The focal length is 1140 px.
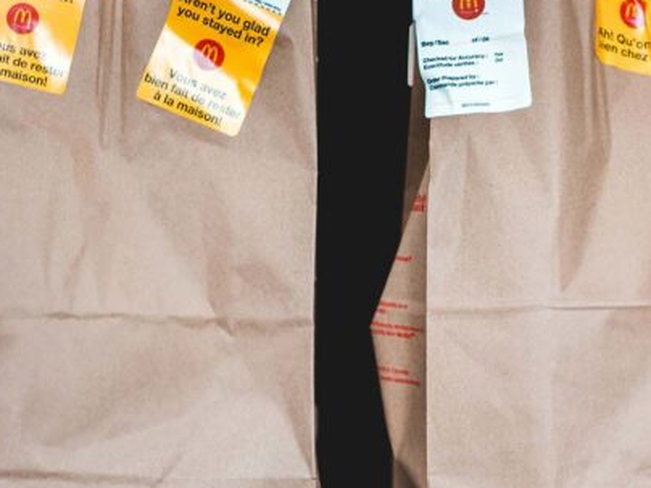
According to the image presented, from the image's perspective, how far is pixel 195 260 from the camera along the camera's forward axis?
0.68 metres

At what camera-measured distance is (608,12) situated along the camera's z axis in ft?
2.21

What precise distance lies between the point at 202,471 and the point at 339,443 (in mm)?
209

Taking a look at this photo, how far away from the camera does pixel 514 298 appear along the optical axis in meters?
0.67

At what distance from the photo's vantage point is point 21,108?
2.25 ft

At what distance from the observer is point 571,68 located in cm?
68

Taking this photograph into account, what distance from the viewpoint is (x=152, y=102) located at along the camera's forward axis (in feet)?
2.22

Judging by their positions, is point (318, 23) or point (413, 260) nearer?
point (413, 260)

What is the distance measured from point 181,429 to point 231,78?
208 millimetres

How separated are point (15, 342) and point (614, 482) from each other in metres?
0.36

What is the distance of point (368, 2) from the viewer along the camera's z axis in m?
0.86

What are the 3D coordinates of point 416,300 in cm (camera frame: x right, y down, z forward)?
(6, 4, 71)

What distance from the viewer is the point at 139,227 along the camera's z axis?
0.68 m

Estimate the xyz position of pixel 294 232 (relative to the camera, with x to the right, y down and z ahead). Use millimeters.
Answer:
(-18, -7, 676)

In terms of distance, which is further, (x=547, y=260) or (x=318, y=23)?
(x=318, y=23)

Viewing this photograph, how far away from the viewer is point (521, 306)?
0.67 m

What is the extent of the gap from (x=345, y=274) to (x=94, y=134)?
254 mm

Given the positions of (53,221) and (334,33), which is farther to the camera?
(334,33)

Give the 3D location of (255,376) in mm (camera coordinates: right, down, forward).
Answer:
(-41, 77, 676)

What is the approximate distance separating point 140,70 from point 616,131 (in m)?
0.29

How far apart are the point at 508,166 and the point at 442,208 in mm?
47
